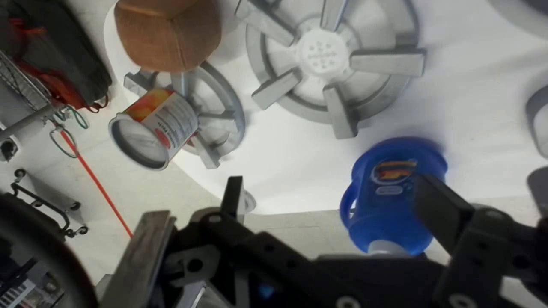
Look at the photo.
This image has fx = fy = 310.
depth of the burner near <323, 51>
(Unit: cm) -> That's 24.2 cm.
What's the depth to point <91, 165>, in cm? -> The camera is 160.4 cm from point <91, 165>.
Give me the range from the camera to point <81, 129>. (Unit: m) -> Close to 1.414 m.
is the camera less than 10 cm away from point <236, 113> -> no
